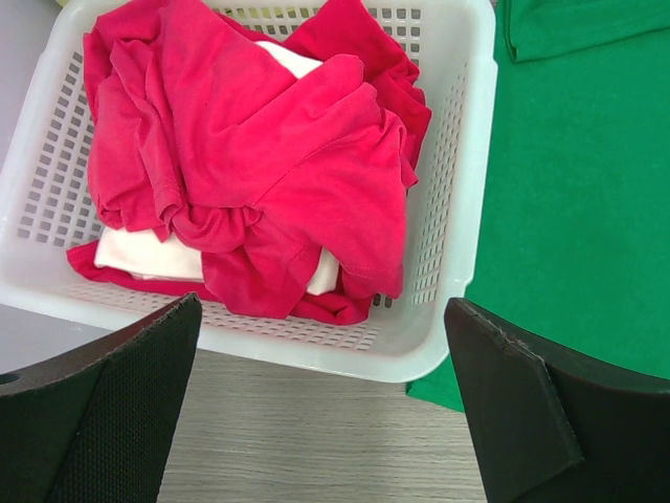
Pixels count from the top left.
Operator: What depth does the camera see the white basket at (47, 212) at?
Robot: Around 335mm.
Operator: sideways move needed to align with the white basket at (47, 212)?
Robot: 233mm to the left.
